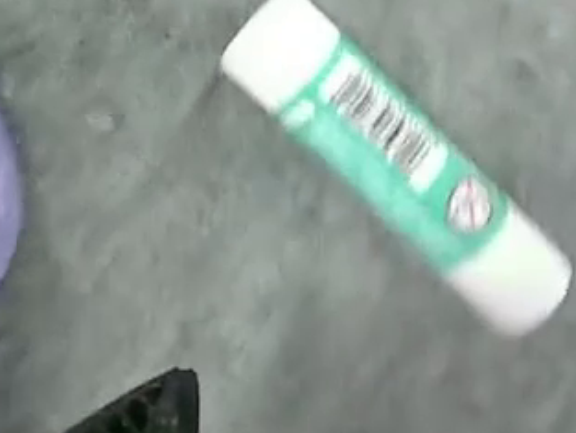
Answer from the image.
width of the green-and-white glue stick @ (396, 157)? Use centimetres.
That'd be about 2.0 centimetres.

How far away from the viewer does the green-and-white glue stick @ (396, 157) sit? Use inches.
About 6.2 inches.

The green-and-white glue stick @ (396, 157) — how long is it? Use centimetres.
I'd put the green-and-white glue stick @ (396, 157) at 8.4 centimetres.

